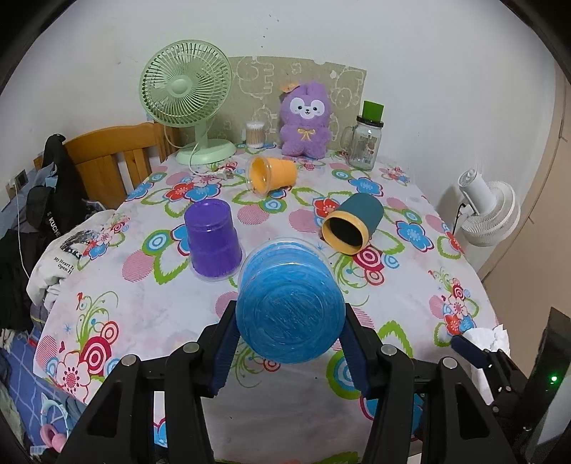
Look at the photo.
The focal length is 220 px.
Input: What's the z-distance of the green lid from the camera? Round it.
Output: Estimated at 43 cm.
Input: What length does the purple cup at (213, 237) have? Round it.
Output: Best guess, 10 cm.
Input: How far is the orange cup at (268, 174) from me, looking through this camera? Round it.
Output: The depth is 36 cm.
Input: How much is the distance from the orange cup at (268, 174) to the green lid at (371, 110)? Round it.
Output: About 33 cm apart.
Input: Give me a length estimate for the orange cup at (268, 174). Round it.
Output: 10 cm or so.
